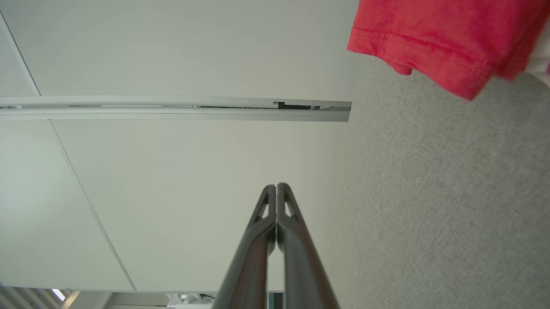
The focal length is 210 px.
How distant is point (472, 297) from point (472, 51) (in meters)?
0.15

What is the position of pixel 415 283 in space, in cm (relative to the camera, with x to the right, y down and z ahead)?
(12.9, 11.7, 18.6)

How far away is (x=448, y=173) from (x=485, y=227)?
0.04 meters

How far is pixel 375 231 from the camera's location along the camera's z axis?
26.3cm

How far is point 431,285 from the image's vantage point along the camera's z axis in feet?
0.54

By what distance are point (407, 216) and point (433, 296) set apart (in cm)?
6.6

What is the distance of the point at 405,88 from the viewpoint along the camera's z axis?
0.697 feet

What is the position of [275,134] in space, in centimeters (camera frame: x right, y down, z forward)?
(0.6, -5.4, 58.6)

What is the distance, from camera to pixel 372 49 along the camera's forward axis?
6.19 inches

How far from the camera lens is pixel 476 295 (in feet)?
0.42

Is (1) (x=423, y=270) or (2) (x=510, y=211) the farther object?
(1) (x=423, y=270)

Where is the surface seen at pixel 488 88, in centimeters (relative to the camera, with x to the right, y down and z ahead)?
(13.4, -4.1, 12.5)

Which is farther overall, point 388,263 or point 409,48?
point 388,263

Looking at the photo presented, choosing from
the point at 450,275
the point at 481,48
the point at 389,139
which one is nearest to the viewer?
the point at 481,48

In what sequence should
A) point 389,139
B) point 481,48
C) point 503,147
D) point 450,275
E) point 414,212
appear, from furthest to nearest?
1. point 389,139
2. point 414,212
3. point 450,275
4. point 503,147
5. point 481,48

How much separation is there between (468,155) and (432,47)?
3.10 inches

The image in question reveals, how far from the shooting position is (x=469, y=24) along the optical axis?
0.10 m

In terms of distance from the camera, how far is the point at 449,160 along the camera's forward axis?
0.509 feet

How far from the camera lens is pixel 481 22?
9.2 cm

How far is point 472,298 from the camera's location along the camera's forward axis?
5.12 inches

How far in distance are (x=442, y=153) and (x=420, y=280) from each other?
0.11m

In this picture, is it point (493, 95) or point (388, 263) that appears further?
point (388, 263)

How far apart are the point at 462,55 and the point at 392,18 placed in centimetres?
6.0
